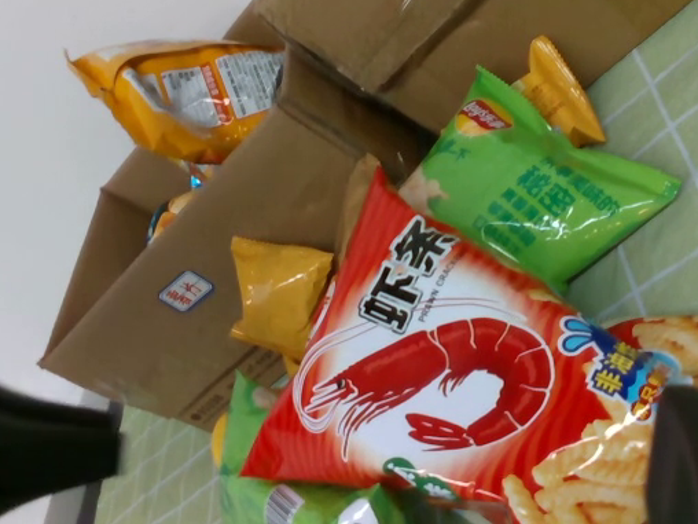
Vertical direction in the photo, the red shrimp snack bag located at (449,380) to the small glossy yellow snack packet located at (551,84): up.
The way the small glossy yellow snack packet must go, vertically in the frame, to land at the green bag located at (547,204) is down.
